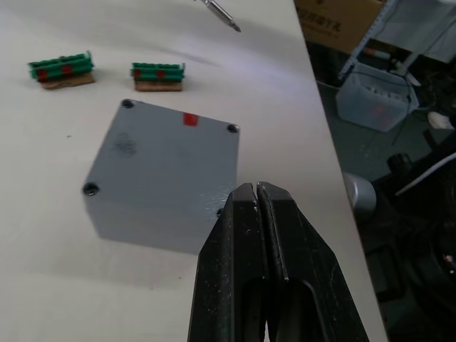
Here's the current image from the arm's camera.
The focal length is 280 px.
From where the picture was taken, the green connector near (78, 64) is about twenty-four centimetres away.
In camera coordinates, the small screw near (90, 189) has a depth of fourteen centimetres.
